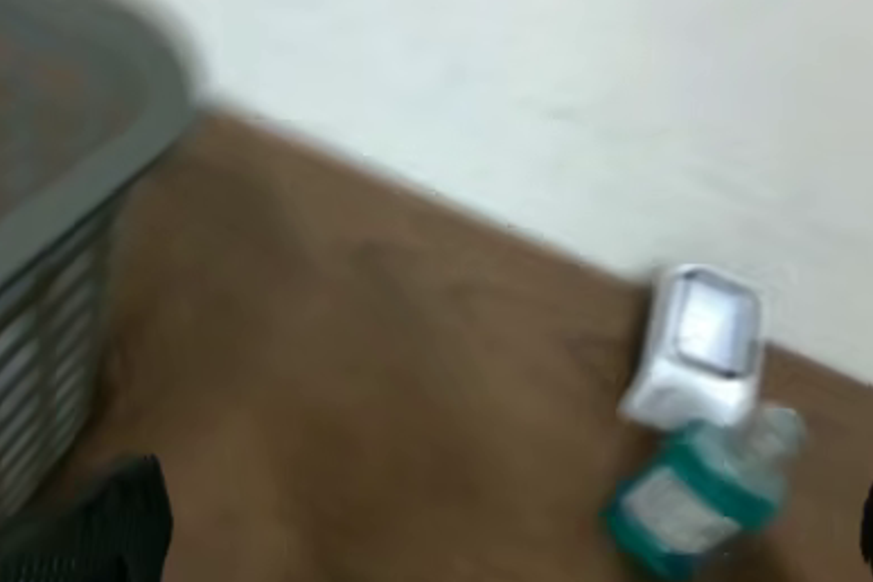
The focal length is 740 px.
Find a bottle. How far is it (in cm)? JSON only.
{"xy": [704, 495], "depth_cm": 44.7}
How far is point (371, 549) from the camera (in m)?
0.467
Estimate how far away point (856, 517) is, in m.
0.628
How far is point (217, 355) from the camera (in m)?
0.515
